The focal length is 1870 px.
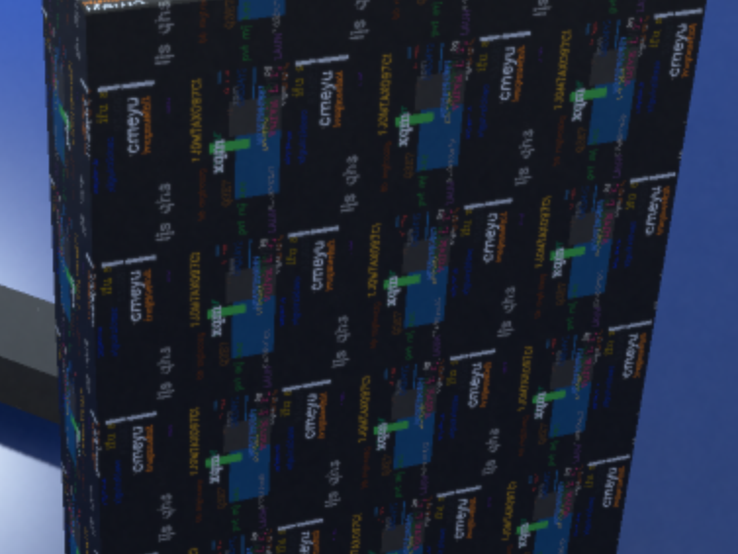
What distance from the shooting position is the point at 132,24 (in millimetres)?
500

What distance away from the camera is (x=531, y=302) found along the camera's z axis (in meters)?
0.608

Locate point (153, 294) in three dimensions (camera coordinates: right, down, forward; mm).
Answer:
(-64, 5, 551)

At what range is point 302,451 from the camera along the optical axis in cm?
60.6

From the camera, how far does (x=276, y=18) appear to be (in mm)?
516

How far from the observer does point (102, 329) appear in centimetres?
55.1

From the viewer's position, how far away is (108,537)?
0.595m

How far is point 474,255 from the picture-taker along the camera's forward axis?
0.588m

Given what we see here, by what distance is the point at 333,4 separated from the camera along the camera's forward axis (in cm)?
52.1
